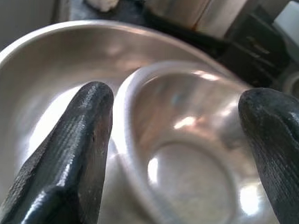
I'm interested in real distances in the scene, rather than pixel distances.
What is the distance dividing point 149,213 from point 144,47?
0.134 m

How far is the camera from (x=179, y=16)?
28.4 cm

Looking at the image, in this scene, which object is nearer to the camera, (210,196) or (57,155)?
(57,155)

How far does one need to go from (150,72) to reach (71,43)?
59 millimetres

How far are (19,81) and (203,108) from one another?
109 mm

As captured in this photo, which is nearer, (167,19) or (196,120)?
(196,120)

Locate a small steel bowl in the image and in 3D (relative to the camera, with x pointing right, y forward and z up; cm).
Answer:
(191, 154), at (2.5, 17.4, -2.6)

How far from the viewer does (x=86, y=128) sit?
2.72 inches

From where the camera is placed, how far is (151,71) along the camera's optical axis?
0.514 feet

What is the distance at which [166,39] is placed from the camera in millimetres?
211

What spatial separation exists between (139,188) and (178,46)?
13.8cm

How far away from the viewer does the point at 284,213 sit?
76mm

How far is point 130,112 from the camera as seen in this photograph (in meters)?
0.130

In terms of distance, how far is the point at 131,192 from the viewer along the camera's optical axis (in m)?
0.105

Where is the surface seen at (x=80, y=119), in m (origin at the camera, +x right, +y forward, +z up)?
(-0.018, 0.071, -0.002)

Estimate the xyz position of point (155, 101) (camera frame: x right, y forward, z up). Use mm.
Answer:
(3, 160, 6)

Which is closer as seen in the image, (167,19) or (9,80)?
(9,80)

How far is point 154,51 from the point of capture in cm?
20.8

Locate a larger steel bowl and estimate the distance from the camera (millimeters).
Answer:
(32, 86), 150 millimeters
